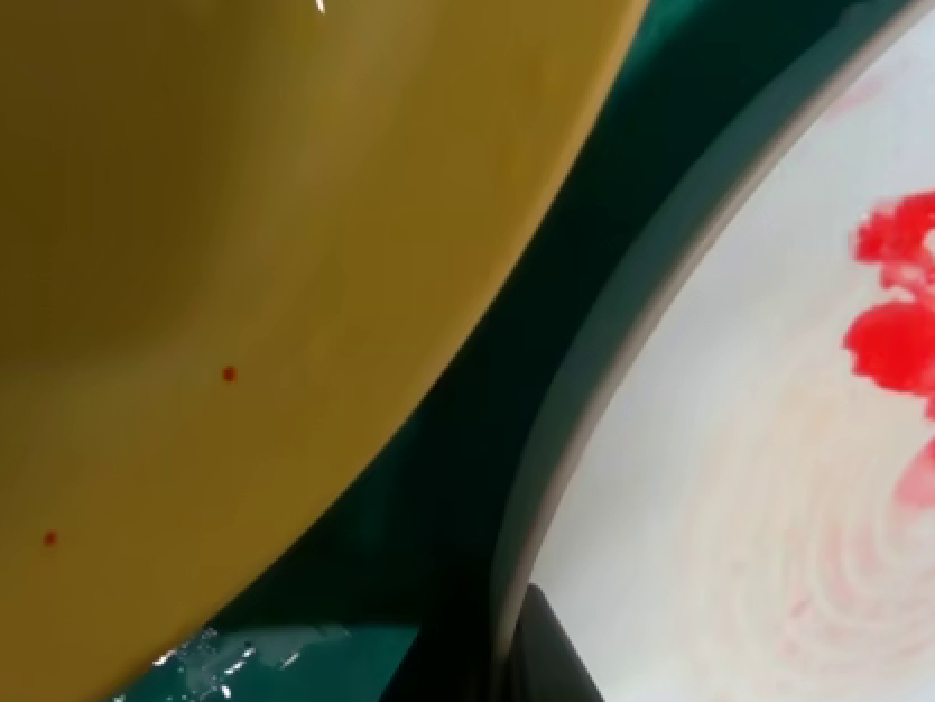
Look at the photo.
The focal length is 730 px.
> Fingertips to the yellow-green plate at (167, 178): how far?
6.5 centimetres.
